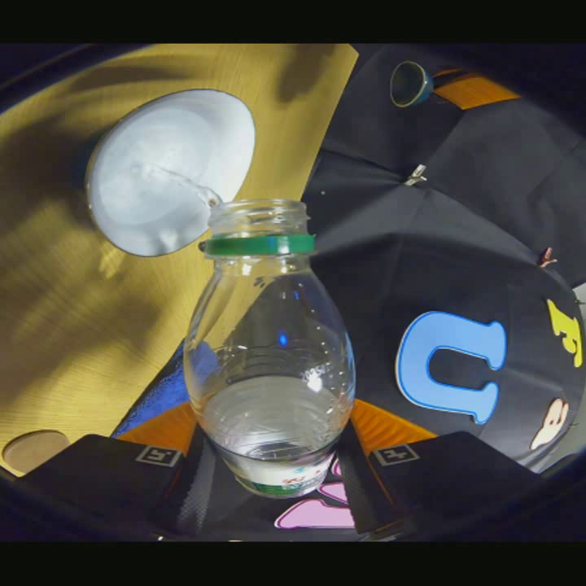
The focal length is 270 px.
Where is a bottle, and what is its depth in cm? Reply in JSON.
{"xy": [268, 352], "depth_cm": 8.4}
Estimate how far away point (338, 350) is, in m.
0.091
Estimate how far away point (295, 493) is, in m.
0.114
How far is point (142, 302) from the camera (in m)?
0.189
